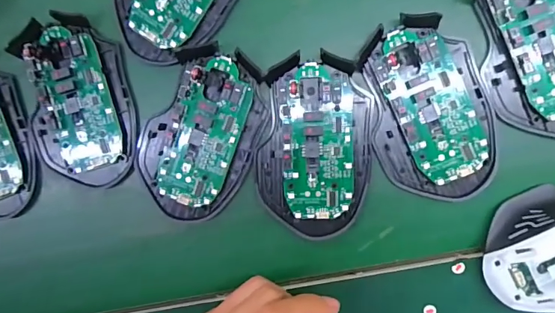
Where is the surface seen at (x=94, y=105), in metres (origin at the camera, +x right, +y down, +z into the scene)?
(-0.123, -0.035, 0.290)

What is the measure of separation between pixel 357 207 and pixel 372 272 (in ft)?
0.16

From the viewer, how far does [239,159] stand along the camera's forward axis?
0.941 feet

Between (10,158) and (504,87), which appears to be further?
(10,158)

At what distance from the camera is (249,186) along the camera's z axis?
28.9 cm

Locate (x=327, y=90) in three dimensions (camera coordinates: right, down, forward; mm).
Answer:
(32, -42, 272)

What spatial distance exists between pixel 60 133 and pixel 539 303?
1.068 ft

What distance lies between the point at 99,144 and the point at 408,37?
0.705 ft

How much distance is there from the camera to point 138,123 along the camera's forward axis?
0.962ft

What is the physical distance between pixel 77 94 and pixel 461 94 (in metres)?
0.25

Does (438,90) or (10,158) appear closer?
(438,90)

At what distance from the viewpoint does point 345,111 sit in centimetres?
27.6

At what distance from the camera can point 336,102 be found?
0.27 m

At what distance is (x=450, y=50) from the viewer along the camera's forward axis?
0.27 meters

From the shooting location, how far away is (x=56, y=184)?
11.78 inches

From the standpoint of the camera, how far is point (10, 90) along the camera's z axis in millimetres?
301

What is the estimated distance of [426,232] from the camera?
0.948 ft

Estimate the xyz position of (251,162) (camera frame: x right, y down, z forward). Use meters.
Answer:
(-0.017, 0.004, 0.287)

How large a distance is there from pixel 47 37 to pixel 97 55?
0.110 ft

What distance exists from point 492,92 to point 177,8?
0.687 feet
